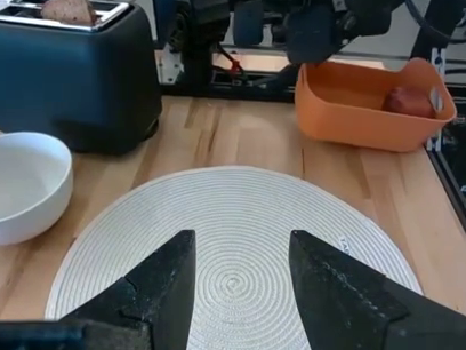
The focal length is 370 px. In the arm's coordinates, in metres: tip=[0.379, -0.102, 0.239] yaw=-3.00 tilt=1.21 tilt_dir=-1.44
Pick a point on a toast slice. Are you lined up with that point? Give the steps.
Toast slice: pixel (66, 8)
Spot straight below the gripper: below the image
Gap right in the image ≈ -0.178 m
Gap up in the image ≈ 0.386 m
Image right, in the arm's axes = (cos(yaw), sin(yaw)) = (cos(-3.00), sin(-3.00)) = (-0.990, -0.141)
Image up, in the arm's axes = (-sin(yaw), cos(yaw)) = (0.141, -0.990)
Move = gap right × image right + gap up × image up = -0.178 × (-0.990, -0.141) + 0.386 × (0.141, -0.990) = (0.231, -0.357) m
Goal = tip + move = (0.379, -0.102) + (0.231, -0.357) = (0.610, -0.459) m
Distance to move = √(0.231² + (-0.357)²) = 0.425 m
Lined up (within 0.02 m)? 0.425 ≥ 0.02, so no
